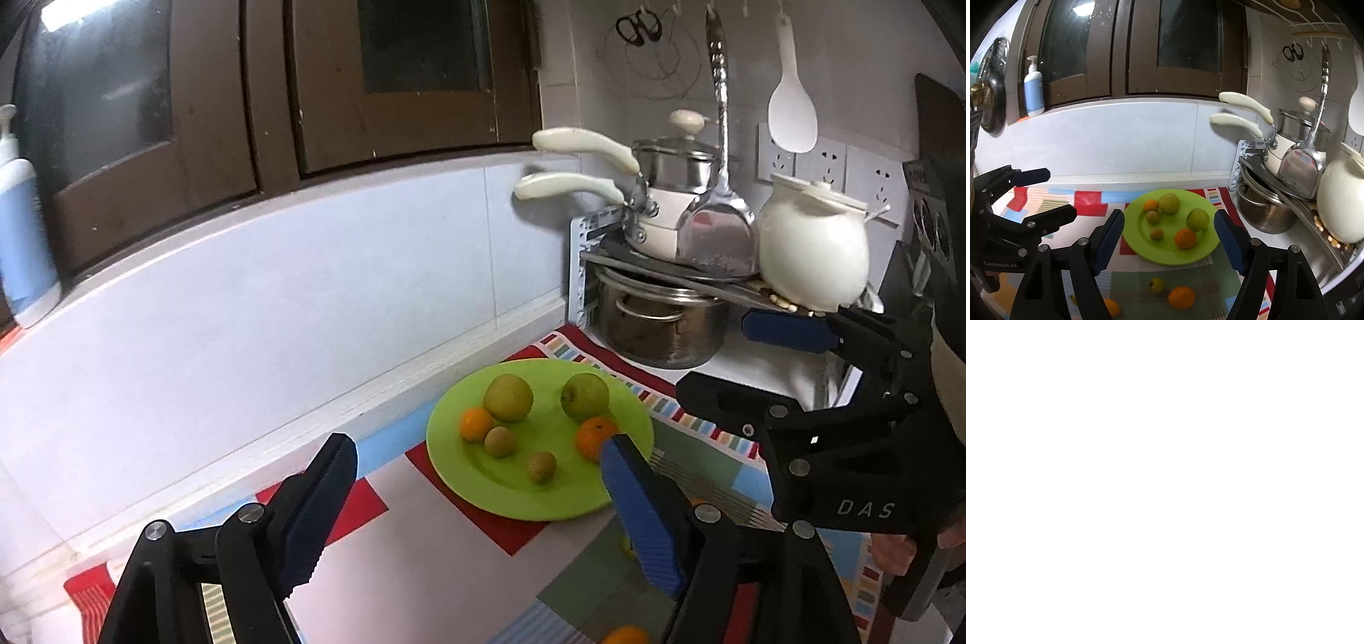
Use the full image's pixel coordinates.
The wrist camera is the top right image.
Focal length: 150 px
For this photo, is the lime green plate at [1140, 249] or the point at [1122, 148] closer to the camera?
the lime green plate at [1140, 249]

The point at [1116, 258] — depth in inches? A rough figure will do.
10 in

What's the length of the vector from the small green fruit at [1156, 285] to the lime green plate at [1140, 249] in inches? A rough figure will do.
3 in

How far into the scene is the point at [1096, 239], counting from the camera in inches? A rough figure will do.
3 in

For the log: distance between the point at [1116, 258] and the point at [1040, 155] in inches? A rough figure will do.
14 in

